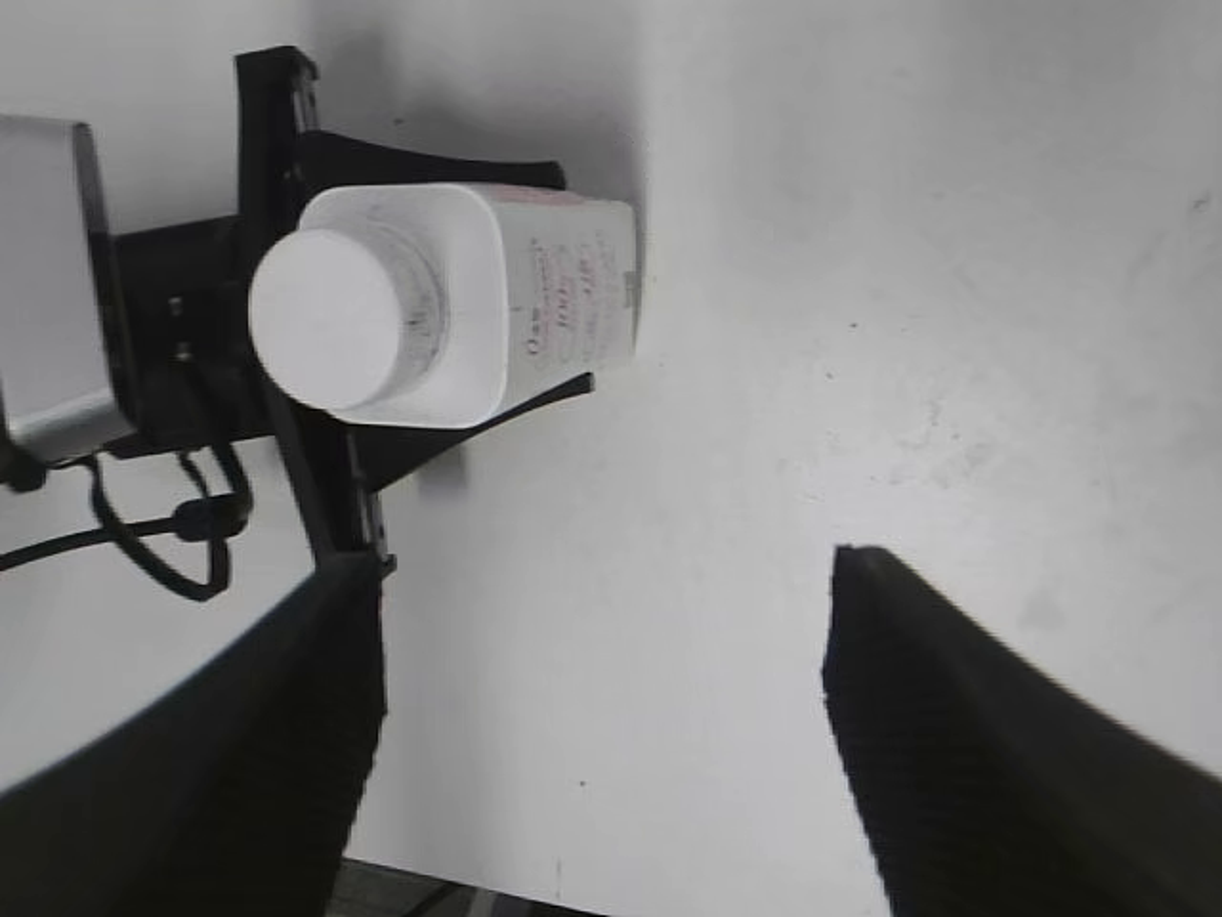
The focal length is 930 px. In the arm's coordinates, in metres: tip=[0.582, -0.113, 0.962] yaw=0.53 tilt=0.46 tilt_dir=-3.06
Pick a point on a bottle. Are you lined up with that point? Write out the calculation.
Bottle: at (499, 308)
Spot straight below the gripper: (836, 378)
Offset right in the picture ≈ -0.061 m
Offset up in the picture ≈ 0.029 m
Picture right, in the arm's axes = (cos(yaw), sin(yaw)) = (cos(0.53), sin(0.53)) = (0.863, 0.506)
Picture up, in the arm's axes = (-sin(yaw), cos(yaw)) = (-0.506, 0.863)
Move = offset right * picture right + offset up * picture up = -0.061 * (0.863, 0.506) + 0.029 * (-0.506, 0.863) = (-0.067, -0.006) m
Target = tip + move = (0.582, -0.113) + (-0.067, -0.006) = (0.515, -0.119) m
Distance to move = sqrt((-0.067)^2 + (-0.006)^2) = 0.067 m
Lined up (within 0.02 m)? 0.067 >= 0.02, so no
